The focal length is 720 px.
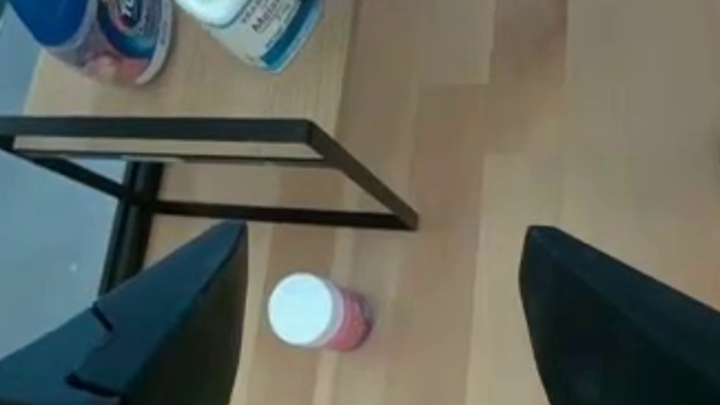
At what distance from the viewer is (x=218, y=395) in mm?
91

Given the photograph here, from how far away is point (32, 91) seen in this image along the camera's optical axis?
1.281 feet

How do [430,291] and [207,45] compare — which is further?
[430,291]

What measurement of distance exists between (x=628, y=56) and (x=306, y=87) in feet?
0.723

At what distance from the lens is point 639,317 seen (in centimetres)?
7.6

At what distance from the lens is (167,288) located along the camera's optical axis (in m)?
0.081

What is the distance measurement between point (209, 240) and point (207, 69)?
28.0 cm

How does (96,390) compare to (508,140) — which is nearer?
(96,390)

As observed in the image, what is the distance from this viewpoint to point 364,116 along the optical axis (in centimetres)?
49.0

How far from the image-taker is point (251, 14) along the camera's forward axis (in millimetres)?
304

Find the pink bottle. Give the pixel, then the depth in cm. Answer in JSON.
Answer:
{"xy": [322, 315], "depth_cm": 38.9}

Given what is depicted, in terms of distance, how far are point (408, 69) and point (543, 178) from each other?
117 millimetres

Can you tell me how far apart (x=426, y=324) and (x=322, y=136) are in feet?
0.584

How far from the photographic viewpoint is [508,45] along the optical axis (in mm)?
470

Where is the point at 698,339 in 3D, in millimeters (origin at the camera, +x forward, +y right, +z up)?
(71, 32, -13)

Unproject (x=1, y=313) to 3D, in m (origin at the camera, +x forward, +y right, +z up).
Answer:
(1.529, -0.773, -0.238)

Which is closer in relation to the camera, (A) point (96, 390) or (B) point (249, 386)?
(A) point (96, 390)

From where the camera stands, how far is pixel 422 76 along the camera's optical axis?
1.587 ft
